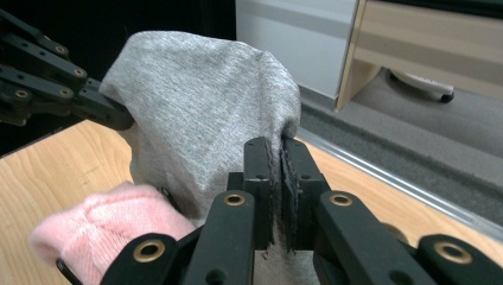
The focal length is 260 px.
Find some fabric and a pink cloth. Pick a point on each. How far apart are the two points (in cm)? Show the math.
Fabric: pixel (207, 92), depth ≈ 16.5 cm
Pink cloth: pixel (84, 234), depth ≈ 13.1 cm
Gap across the image ≈ 9.7 cm
Depth gap = 16.5 - 13.1 = 3.4 cm
Total distance = √(gap across the image² + depth gap²) = √(9.7² + 3.4²) = 10.3 cm
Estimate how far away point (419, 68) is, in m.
1.108
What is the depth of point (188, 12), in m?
1.350
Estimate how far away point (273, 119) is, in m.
0.112
